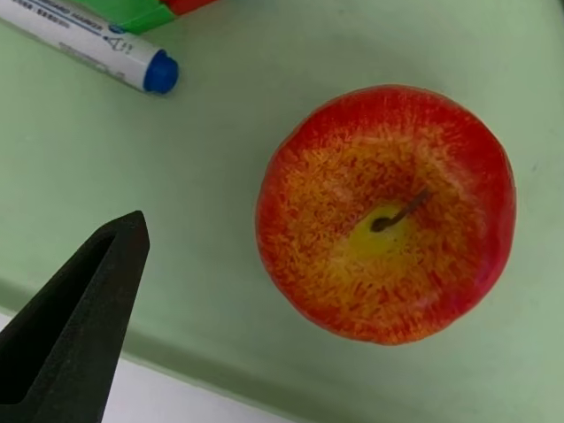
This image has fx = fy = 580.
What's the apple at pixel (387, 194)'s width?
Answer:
Roughly 7.2 centimeters.
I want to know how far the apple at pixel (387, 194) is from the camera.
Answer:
The depth is 15.4 centimeters.
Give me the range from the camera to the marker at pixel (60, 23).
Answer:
Looks like 19.5 centimeters.
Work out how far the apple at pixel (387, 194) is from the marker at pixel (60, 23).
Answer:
Best guess: 13.1 centimeters.
